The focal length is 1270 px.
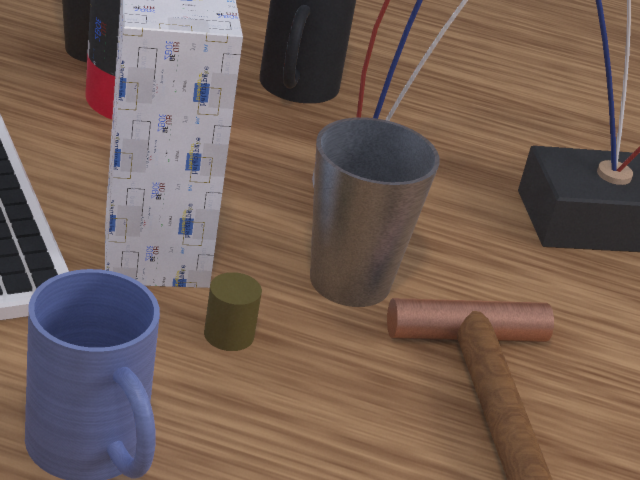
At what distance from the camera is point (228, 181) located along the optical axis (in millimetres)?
976

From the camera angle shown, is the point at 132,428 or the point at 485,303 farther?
the point at 485,303

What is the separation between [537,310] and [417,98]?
33.1cm

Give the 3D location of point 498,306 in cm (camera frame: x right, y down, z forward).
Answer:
(12.1, 4.5, 85.5)

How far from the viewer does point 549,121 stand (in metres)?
1.14

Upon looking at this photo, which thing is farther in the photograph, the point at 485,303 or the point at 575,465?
the point at 485,303

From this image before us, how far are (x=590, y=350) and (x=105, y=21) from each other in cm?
44.3

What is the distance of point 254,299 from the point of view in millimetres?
800

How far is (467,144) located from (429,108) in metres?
0.06

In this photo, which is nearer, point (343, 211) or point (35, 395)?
point (35, 395)

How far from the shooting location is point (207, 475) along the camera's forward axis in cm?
72.5

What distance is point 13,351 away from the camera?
78.4 cm

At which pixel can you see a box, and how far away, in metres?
[170,138], 0.790 metres

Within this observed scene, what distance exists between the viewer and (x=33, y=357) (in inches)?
26.48

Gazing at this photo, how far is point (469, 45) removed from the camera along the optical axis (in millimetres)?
1239

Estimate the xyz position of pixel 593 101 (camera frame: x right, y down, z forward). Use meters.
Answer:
(0.256, -0.129, 1.182)

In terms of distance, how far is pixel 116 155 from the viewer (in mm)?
791

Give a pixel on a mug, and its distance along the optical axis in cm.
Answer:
[306,48], 106.3 cm

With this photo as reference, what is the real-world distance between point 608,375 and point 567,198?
152 mm
